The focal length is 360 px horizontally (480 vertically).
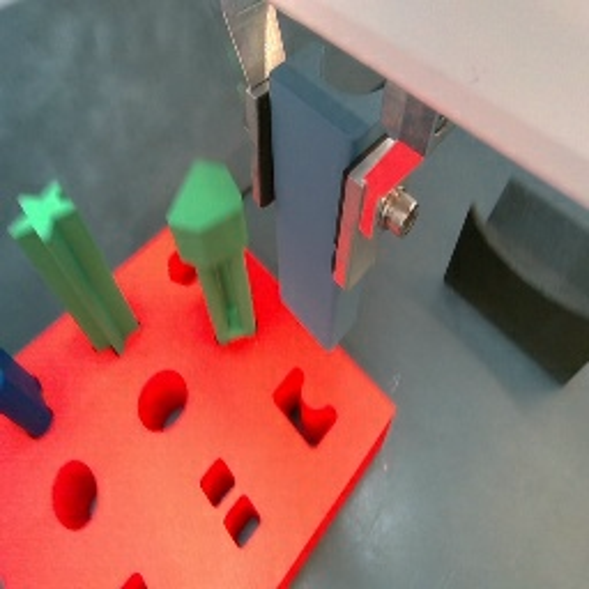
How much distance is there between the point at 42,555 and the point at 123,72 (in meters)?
0.314

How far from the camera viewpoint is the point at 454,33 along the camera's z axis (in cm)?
6.3

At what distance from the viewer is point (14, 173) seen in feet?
1.034

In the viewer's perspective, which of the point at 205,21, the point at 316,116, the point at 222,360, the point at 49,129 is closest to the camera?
the point at 316,116

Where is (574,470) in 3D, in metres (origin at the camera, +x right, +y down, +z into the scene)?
(0.218, 0.099, 0.272)

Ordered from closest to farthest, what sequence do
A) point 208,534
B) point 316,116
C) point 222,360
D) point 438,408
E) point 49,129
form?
point 316,116
point 208,534
point 222,360
point 438,408
point 49,129

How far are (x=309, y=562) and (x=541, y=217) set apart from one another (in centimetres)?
32.1

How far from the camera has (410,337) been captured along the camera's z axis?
33.0 centimetres

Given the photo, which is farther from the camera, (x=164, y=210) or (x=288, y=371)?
(x=164, y=210)

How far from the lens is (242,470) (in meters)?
0.235

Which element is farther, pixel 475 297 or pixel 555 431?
pixel 475 297

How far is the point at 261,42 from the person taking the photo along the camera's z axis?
124 millimetres

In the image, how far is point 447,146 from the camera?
44.6 cm

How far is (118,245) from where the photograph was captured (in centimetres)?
35.8

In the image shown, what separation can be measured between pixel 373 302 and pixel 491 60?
294mm

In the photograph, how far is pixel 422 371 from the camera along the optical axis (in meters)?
0.314

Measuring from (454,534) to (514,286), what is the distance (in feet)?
0.512

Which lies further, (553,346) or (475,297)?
(475,297)

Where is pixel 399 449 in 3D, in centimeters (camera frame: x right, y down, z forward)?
(8.9, 9.1, 28.5)

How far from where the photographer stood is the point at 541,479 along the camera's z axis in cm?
27.1

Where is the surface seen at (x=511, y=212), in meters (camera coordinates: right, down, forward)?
(0.229, -0.064, 0.364)

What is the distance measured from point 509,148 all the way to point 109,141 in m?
0.368
